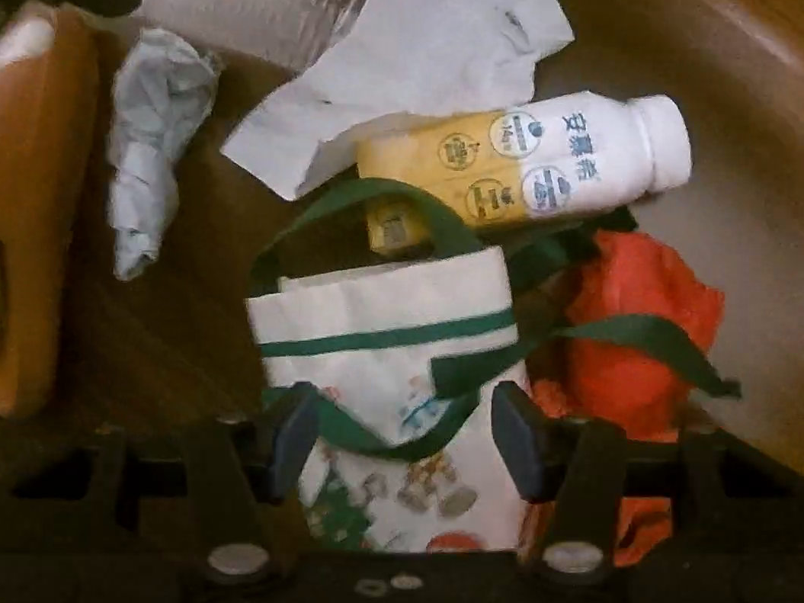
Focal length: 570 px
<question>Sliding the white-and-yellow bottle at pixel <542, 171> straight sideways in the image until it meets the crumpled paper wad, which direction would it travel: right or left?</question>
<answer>left</answer>
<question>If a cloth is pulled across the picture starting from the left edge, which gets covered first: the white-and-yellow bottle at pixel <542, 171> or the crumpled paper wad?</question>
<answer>the crumpled paper wad</answer>
